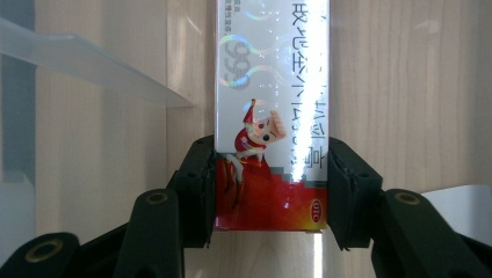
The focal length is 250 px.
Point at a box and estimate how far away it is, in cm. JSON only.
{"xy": [272, 31], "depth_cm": 8.7}
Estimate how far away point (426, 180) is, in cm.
13.2
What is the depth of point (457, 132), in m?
0.13
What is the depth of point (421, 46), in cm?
13.1
